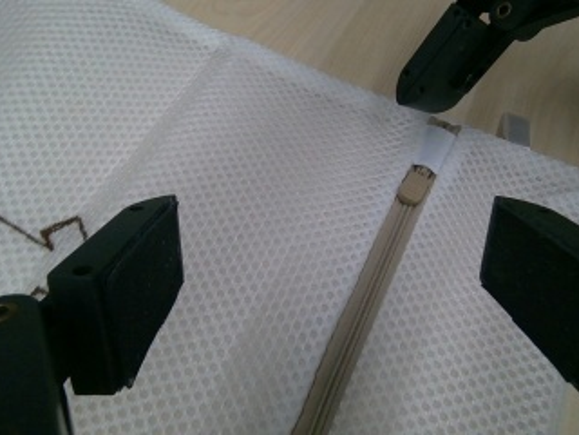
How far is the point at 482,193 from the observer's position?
0.179 m

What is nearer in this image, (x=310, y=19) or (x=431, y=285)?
(x=431, y=285)

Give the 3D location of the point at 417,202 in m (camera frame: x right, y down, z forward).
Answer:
(0.057, -0.007, 0.173)

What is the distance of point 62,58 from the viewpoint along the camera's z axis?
200 mm

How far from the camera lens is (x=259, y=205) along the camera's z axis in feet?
0.547

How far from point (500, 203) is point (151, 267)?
0.080m

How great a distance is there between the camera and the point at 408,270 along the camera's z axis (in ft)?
0.517

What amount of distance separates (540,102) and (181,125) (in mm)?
190

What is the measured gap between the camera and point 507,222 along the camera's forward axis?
0.284 feet

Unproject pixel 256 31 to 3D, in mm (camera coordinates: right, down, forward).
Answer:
(-18, -104, 219)

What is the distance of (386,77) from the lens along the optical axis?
0.209m

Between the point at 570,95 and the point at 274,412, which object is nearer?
the point at 274,412

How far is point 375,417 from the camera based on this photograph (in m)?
0.133

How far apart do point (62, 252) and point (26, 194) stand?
0.108 feet

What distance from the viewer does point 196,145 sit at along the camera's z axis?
178 millimetres

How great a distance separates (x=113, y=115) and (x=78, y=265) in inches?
5.34

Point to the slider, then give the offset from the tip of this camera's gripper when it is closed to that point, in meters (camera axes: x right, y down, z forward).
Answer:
(415,185), offset (0.043, -0.021, 0.065)
